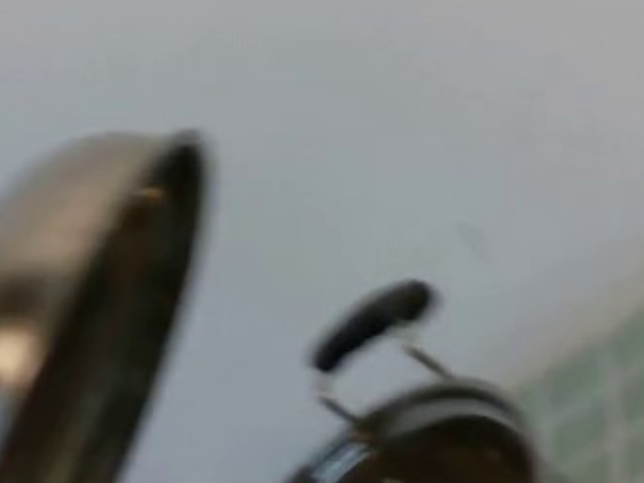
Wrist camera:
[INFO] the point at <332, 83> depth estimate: 0.66 m
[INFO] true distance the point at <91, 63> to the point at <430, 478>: 0.29 m
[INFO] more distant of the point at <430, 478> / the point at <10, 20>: the point at <10, 20>
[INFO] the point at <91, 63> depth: 0.65 m
